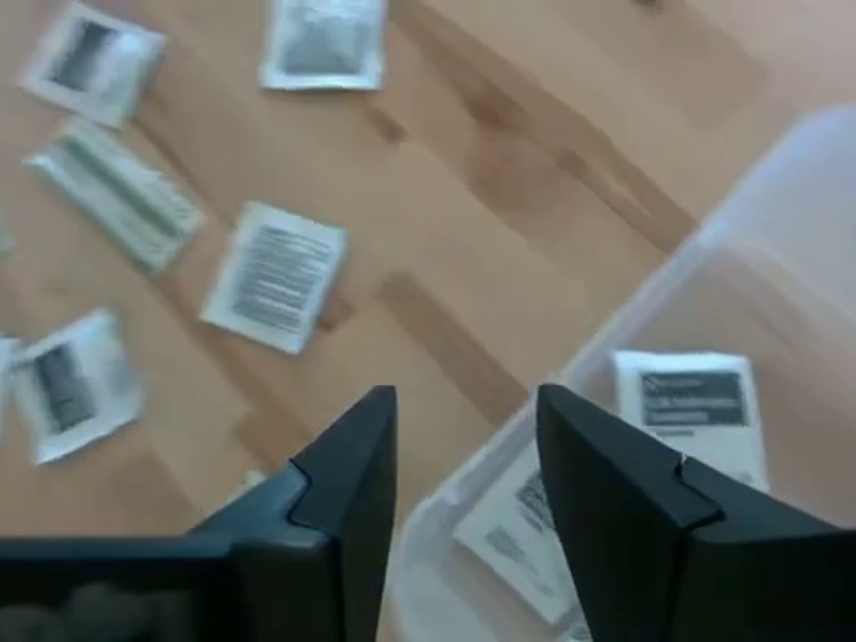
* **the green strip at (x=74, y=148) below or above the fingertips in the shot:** above
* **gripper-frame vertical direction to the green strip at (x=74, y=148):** up
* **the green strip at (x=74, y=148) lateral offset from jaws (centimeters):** left by 17.8
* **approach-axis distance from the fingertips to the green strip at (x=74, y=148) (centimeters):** 18.9
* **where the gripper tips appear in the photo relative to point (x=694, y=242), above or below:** below
